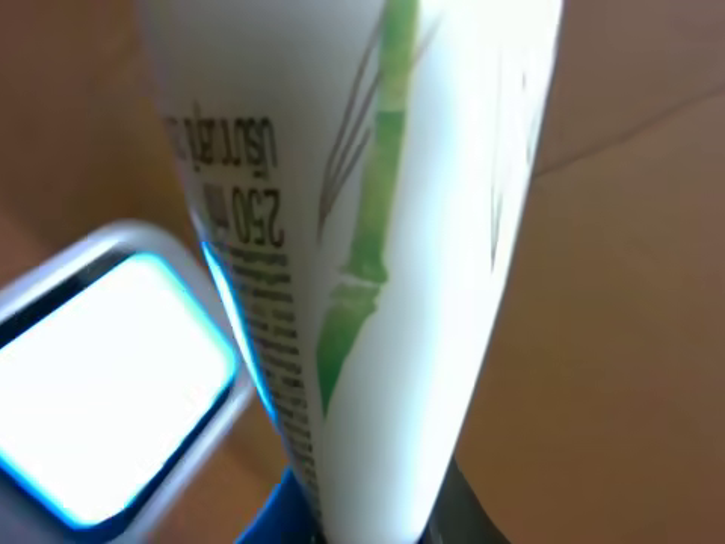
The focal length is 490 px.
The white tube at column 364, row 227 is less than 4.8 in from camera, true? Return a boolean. true
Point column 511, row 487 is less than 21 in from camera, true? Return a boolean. true
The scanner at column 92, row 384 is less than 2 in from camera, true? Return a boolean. false
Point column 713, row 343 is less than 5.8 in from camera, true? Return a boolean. false
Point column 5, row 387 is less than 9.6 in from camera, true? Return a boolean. true
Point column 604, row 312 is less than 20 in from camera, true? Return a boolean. true
